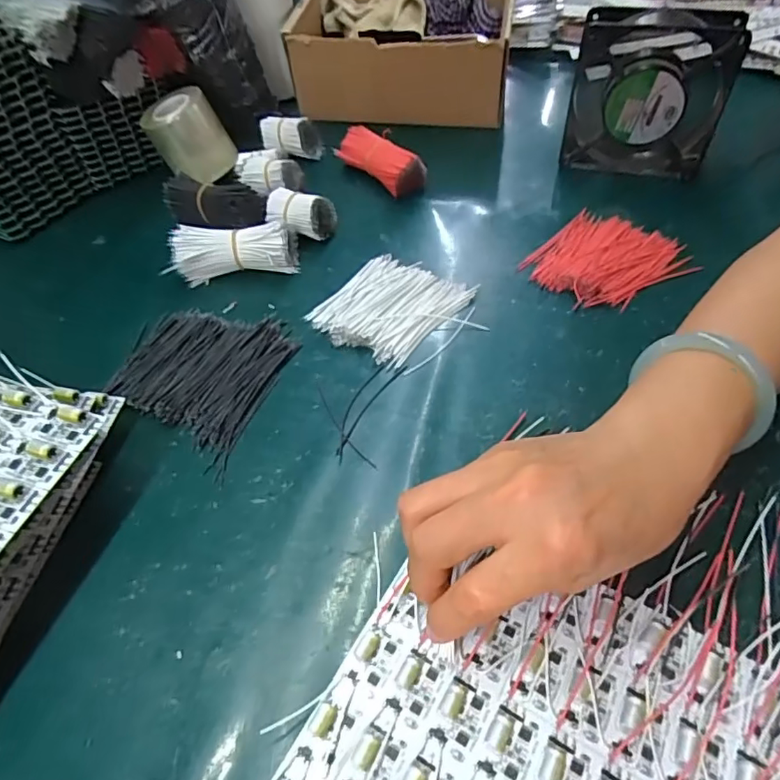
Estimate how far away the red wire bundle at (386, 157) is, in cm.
49.9
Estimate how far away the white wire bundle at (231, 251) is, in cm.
42.6
